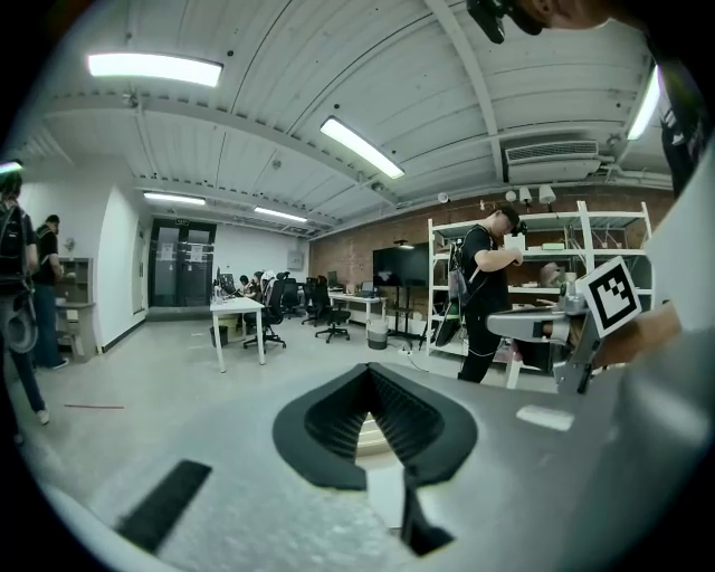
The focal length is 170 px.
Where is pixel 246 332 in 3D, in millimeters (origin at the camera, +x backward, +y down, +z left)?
(-2821, 971, 2248)

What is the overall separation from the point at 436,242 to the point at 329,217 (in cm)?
307.4

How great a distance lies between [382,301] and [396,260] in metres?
0.86

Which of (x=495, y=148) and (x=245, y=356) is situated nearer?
(x=495, y=148)

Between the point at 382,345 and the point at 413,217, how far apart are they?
8.083 ft

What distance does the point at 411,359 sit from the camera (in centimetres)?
213.1

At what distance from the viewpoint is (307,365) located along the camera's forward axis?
1.91 metres

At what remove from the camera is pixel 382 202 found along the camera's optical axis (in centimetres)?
355.1

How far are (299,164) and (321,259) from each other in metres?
3.16

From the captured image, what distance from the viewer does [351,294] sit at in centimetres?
389.1

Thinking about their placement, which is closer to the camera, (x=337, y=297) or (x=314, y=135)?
(x=314, y=135)

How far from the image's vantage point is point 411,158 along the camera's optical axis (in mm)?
2083

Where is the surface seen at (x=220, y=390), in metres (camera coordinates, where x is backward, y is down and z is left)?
(-1.148, 1.023, 1.339)

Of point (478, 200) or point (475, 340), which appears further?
point (478, 200)

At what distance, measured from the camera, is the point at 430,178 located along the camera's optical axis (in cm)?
252.7

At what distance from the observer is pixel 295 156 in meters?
2.03

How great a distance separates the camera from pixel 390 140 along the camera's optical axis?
5.800ft
